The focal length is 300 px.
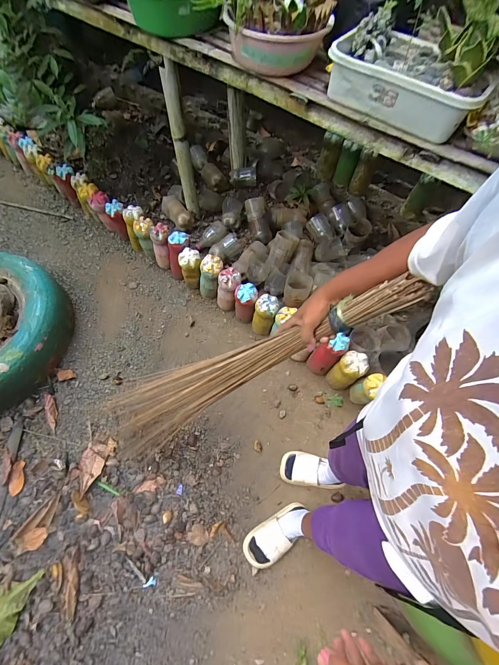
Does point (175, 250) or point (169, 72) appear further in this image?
point (175, 250)

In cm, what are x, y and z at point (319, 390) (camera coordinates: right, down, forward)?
(26.8, 22.6, 120.0)

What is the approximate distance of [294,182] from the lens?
150.7cm

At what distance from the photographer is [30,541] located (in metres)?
0.880

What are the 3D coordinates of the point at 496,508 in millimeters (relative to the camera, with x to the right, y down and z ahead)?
(154, 110, 198)

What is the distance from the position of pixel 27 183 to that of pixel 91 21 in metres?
1.015

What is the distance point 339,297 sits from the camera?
493 mm

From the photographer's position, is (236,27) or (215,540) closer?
(236,27)

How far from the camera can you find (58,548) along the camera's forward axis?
2.895 feet

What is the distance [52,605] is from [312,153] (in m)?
2.334

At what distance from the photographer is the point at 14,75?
1.369 m

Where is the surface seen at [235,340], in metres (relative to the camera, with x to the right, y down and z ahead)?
(-0.063, 0.035, 1.288)

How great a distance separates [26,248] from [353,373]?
1594 millimetres

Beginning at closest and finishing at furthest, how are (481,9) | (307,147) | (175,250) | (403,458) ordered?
(403,458), (481,9), (175,250), (307,147)

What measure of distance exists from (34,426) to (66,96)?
4.301 ft

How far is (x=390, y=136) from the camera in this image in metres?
0.704

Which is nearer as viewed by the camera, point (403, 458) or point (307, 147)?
point (403, 458)

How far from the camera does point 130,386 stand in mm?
1129

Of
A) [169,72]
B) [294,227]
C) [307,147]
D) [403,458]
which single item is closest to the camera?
[403,458]

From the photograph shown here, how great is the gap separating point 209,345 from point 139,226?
58.6 cm

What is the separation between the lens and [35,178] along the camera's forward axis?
1582 mm

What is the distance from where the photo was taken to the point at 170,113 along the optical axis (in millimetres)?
1021

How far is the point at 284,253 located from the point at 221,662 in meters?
1.321
